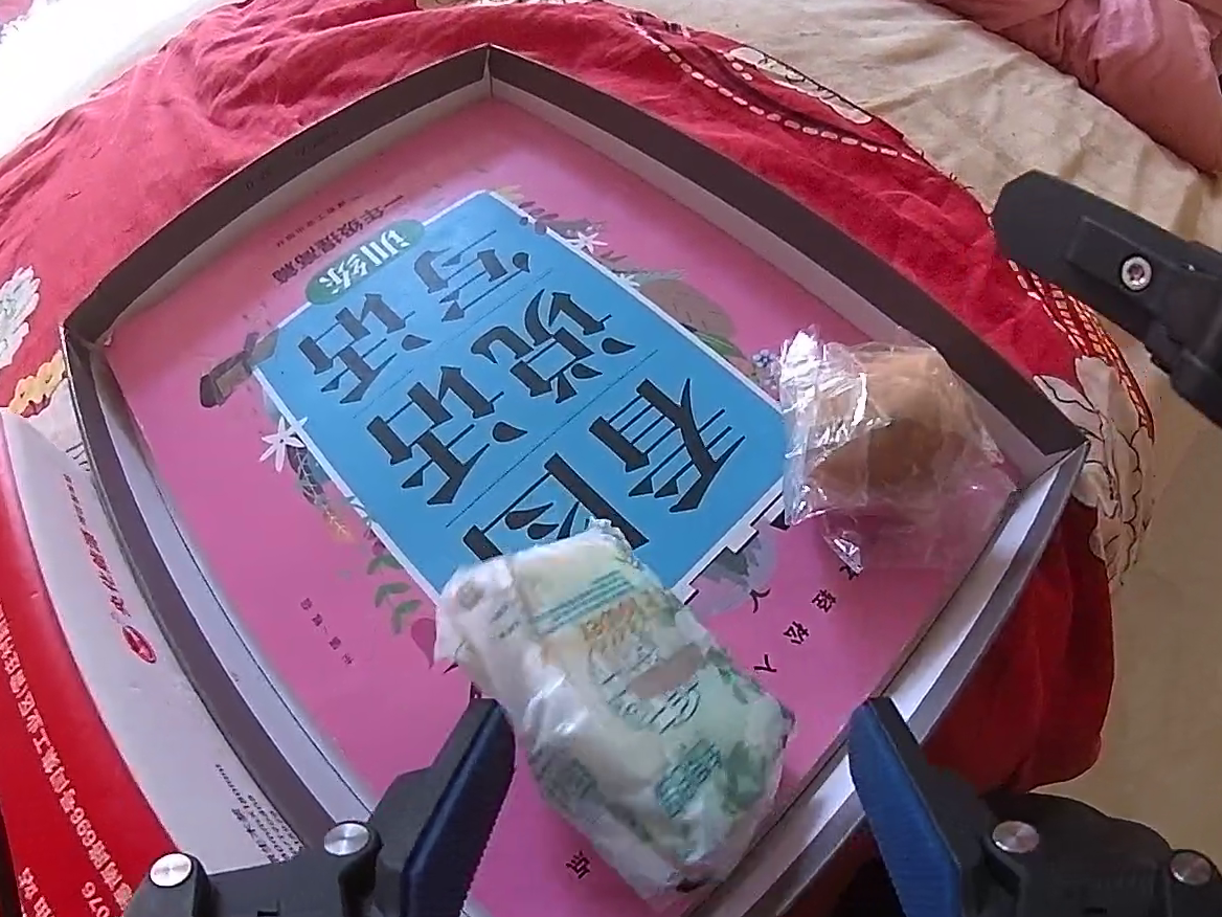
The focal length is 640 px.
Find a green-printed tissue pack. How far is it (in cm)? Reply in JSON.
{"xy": [614, 715], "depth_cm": 12.2}
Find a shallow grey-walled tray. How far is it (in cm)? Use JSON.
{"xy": [294, 157], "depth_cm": 19.5}
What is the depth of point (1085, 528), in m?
0.195
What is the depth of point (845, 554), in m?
0.180
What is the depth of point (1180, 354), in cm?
6.8
